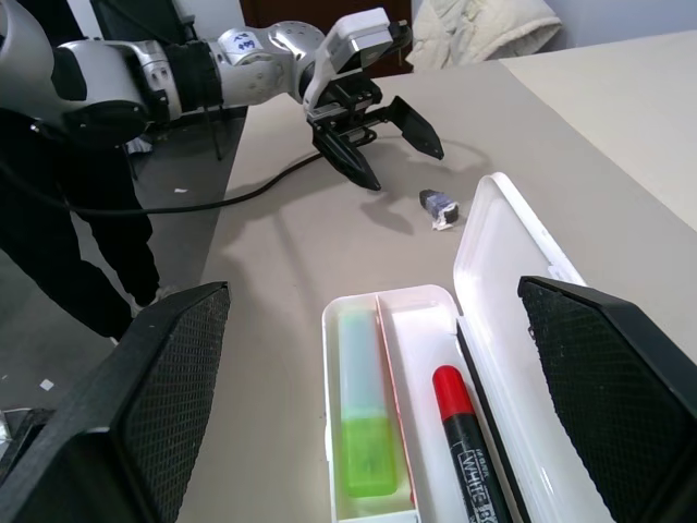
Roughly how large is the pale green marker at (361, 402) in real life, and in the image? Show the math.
Actual size ≈ 11.3 cm
Edge pixels: (354, 312), (370, 495)
Apparent size = sqrt((370 - 354)^2 + (495 - 312)^2) = 184 px
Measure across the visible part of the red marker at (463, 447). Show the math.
Actual size ≈ 1.7 cm
Edge pixels: (451, 452), (483, 441)
Apparent size = sqrt((483 - 451)^2 + (452 - 441)^2) = 34 px
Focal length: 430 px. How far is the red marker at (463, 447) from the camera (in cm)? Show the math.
Depth = focal length * actual size / apparent size = 430 * 1.7 / 34 = 21.5 cm
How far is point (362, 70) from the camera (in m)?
0.37
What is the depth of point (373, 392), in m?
0.24
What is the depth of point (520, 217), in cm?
20.7
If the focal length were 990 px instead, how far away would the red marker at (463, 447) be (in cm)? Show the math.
Depth = focal length * actual size / apparent size = 990 * 1.7 / 34 = 49.5 cm
